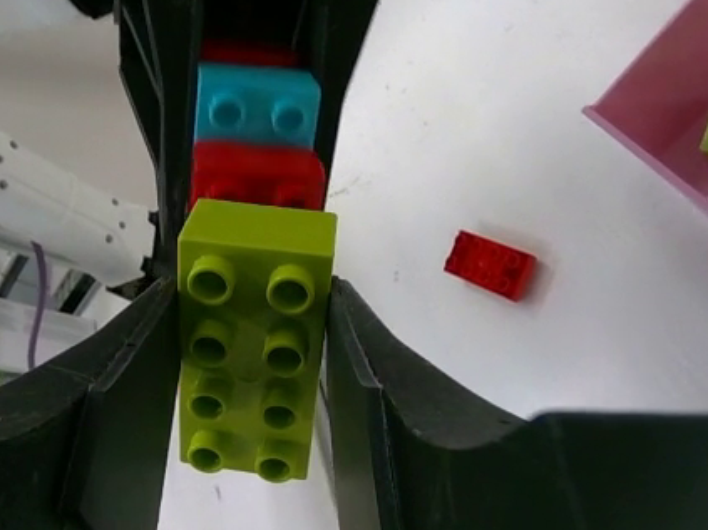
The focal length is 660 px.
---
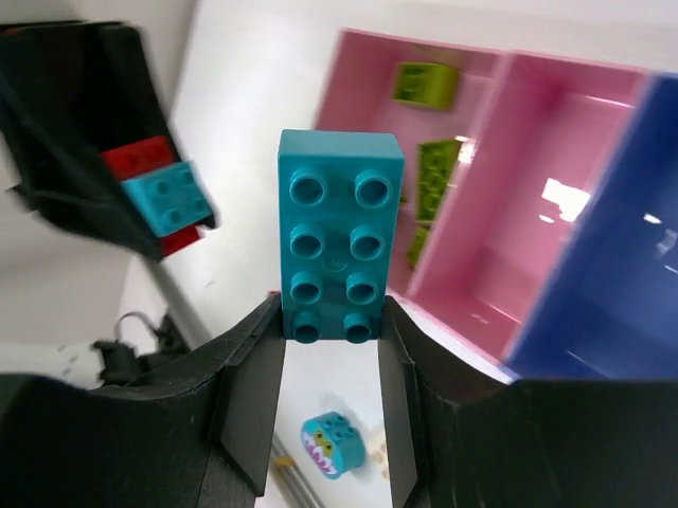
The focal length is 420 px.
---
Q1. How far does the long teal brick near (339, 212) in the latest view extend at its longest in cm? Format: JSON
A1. {"result_cm": 6.5}

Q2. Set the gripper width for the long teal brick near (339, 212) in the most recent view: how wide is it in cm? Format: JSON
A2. {"result_cm": 3.2}

